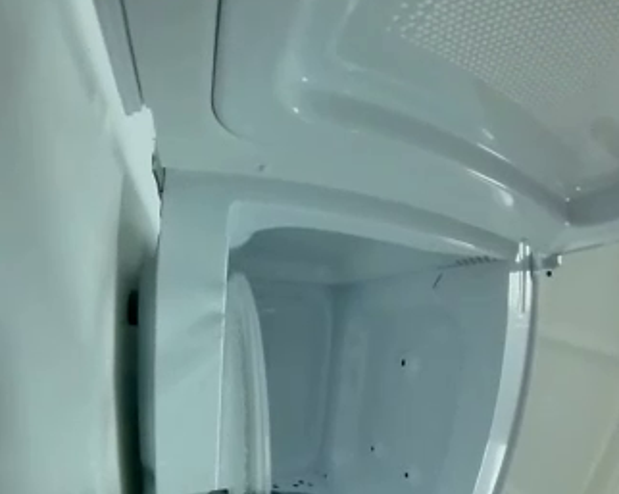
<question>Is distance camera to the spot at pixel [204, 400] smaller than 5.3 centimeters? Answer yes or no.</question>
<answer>no</answer>
